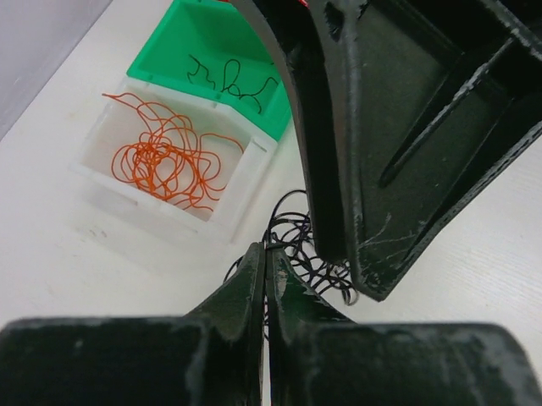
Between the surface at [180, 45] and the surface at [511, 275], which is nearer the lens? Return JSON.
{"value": "surface at [511, 275]"}
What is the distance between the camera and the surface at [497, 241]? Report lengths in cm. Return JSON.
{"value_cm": 32.8}
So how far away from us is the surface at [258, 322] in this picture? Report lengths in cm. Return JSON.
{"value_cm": 7.3}
